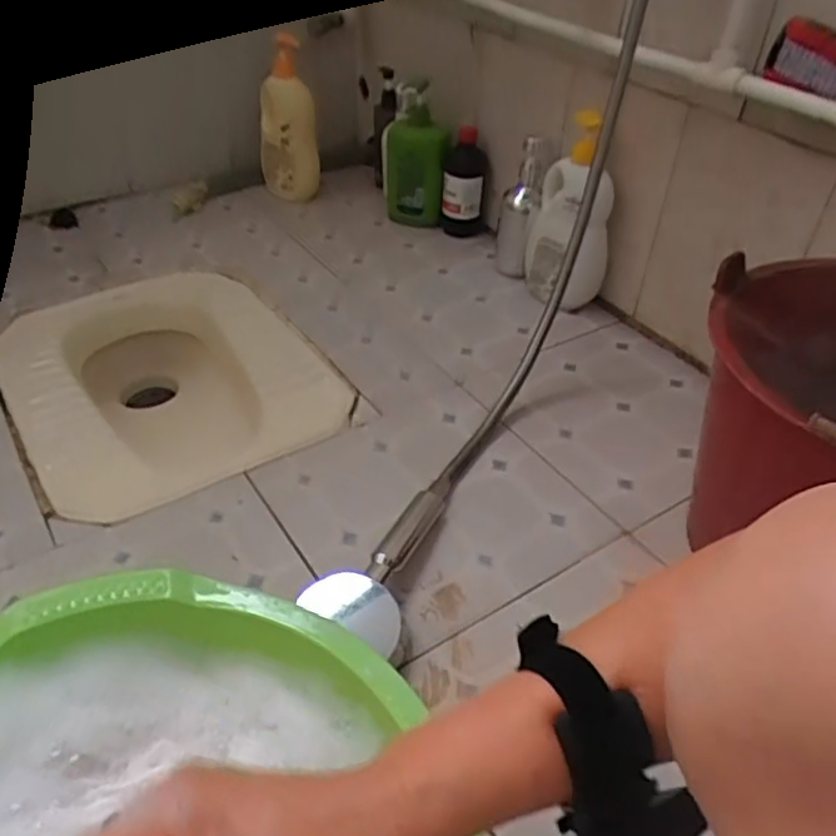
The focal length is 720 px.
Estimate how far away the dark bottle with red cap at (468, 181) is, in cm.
118.2
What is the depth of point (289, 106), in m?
1.230
